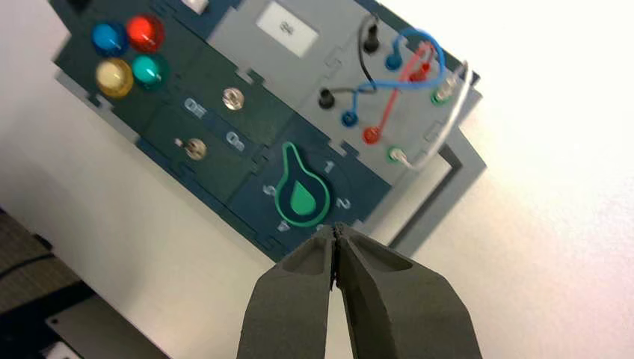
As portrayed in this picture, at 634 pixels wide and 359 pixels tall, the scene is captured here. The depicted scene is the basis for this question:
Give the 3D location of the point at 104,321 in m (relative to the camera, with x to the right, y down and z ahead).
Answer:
(-0.349, 0.236, 0.529)

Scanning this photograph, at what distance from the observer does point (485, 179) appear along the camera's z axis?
1.074 ft

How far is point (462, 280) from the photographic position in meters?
0.332

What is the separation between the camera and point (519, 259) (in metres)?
0.325

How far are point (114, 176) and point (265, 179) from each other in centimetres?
22.6

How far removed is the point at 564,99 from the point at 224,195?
1.127ft

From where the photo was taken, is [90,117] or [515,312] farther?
[90,117]

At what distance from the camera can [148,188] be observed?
37.1cm

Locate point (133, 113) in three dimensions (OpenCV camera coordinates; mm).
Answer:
(-157, -60, 278)

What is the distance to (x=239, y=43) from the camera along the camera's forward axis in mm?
266

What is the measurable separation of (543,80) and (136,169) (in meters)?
0.453

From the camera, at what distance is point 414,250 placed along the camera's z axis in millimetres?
252

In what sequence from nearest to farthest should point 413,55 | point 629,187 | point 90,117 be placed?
point 413,55
point 629,187
point 90,117

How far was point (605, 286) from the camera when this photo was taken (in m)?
0.316

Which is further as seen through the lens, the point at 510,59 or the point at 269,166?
the point at 510,59

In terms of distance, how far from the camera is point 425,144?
249mm

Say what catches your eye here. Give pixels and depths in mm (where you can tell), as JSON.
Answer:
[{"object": "green dial", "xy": [302, 196], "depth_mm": 241}, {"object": "looped plug wires", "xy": [408, 85]}]

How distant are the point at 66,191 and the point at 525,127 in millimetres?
526
